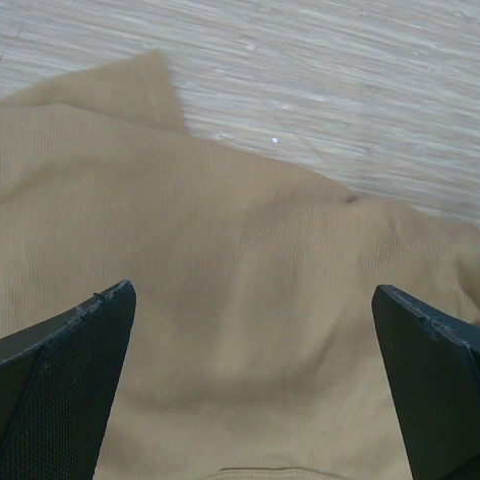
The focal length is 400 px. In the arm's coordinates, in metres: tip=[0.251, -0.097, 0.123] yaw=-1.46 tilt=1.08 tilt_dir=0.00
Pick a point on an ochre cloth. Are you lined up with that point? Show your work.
Ochre cloth: at (80, 188)
Going straight down, the gripper lands at: (223, 307)
Offset right in the image ≈ -0.091 m
Offset up in the image ≈ 0.072 m
Image right, in the arm's axes = (cos(yaw), sin(yaw)) = (cos(-1.46), sin(-1.46)) = (0.111, -0.994)
Image up, in the arm's axes = (-sin(yaw), cos(yaw)) = (0.994, 0.111)
Move = offset right × image right + offset up × image up = -0.091 × (0.111, -0.994) + 0.072 × (0.994, 0.111) = (0.061, 0.098) m
Target = tip + move = (0.251, -0.097) + (0.061, 0.098) = (0.312, 0.001) m
Length of the move = √(0.061² + 0.098²) = 0.115 m
Lined up (within 0.02 m)? 0.115 ≥ 0.02, so no
